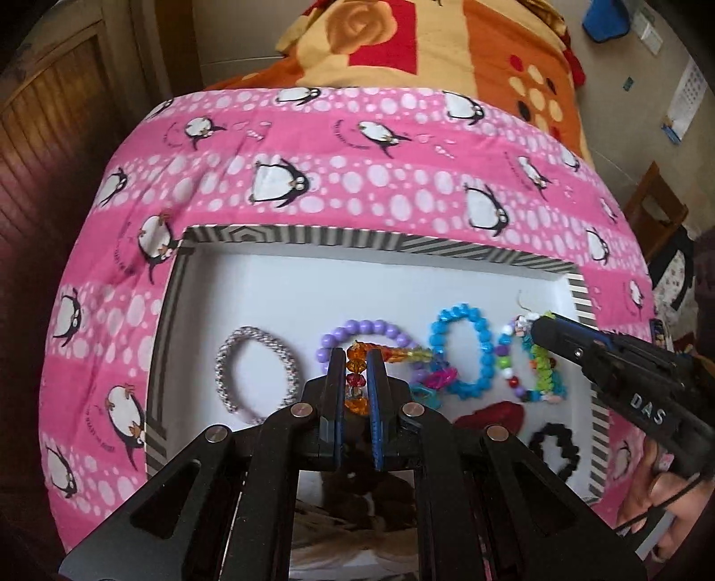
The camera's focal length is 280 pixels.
- I need to know which is nearer the camera, pixel [535, 329] or pixel [315, 151].
- Pixel [535, 329].
- I need to know which is nearer the camera, pixel [458, 498] or pixel [552, 358].
- Pixel [458, 498].
- I need to know which is nearer the camera, the red pouch at [492, 418] or pixel [286, 199].
- The red pouch at [492, 418].
- I need to know which is nearer the camera, pixel [222, 85] or pixel [177, 394].
- Pixel [177, 394].
- Can you measure the black scrunchie at [554, 447] to pixel [286, 199]? No need to be exact. Write numbers in words.
- Thirty-one centimetres.
- Need depth of the black scrunchie at [554, 447] from the camera. No need to be exact. Write numbers in words.
- Sixteen centimetres.
